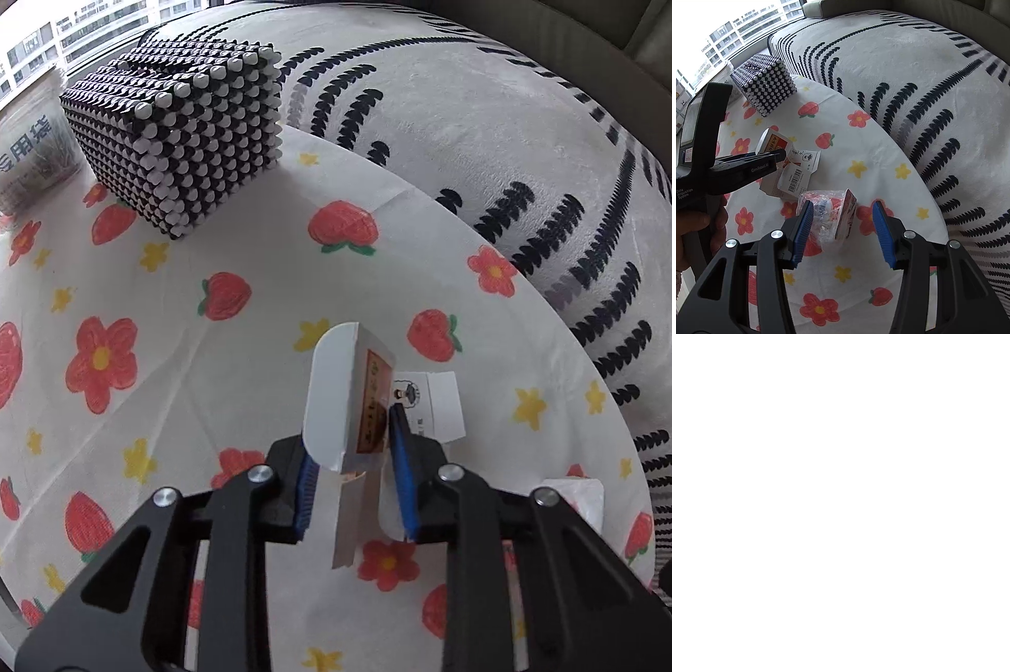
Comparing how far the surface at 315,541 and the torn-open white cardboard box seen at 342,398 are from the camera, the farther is the surface at 315,541.
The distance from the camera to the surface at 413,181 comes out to 29.2 centimetres.
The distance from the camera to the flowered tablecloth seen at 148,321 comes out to 18.0 centimetres.
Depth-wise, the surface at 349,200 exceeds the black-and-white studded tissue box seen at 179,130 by 9.1 centimetres.
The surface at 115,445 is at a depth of 15.0 centimetres.
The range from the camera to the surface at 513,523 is 6.1 centimetres.
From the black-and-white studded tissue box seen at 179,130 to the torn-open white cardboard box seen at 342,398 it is 16.8 centimetres.
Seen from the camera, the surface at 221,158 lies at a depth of 18.4 centimetres.
